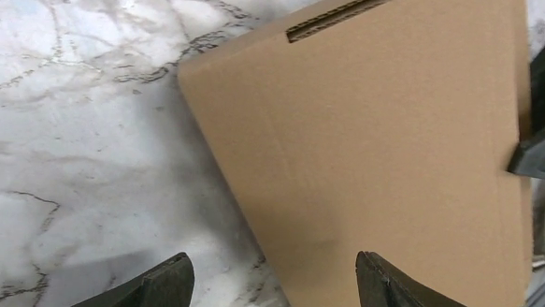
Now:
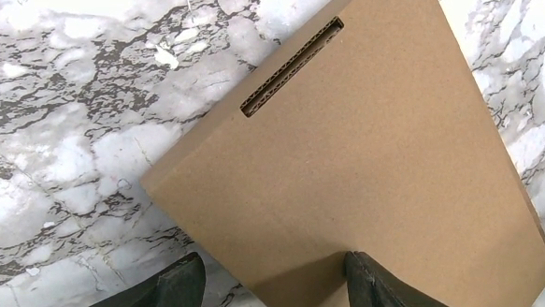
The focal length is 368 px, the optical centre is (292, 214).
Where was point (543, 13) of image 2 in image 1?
out of view
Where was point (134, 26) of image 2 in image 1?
out of view
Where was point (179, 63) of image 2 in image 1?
out of view
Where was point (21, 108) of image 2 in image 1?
out of view
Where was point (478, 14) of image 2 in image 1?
out of view
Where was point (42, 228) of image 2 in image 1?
out of view
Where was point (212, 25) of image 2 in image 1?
out of view
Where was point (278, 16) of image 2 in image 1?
out of view
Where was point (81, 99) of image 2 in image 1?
out of view
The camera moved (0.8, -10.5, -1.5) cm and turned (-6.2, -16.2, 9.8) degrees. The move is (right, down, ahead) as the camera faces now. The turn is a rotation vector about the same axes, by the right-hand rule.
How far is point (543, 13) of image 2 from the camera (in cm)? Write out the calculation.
Match in image 1: out of view, so can't triangulate
Estimated depth ≈ 22.8 cm
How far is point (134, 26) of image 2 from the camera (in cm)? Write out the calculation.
Match in image 1: out of view, so can't triangulate
Estimated depth ≈ 13.1 cm
